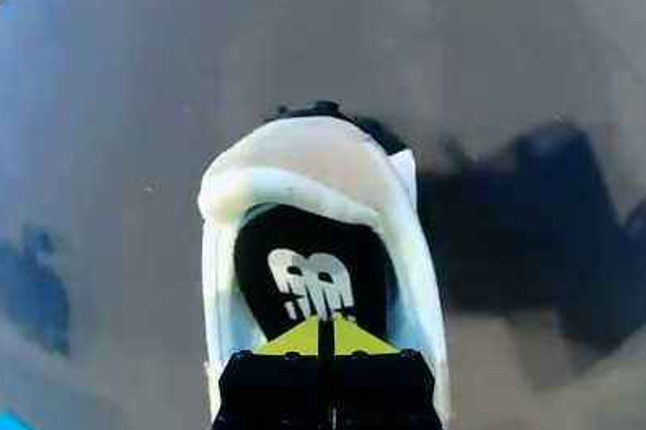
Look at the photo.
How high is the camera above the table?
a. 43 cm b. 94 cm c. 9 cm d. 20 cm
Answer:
d.
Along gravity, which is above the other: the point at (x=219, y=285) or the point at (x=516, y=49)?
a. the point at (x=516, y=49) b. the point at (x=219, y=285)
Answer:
b.
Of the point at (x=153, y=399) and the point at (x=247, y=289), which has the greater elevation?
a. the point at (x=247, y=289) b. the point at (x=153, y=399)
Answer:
a.
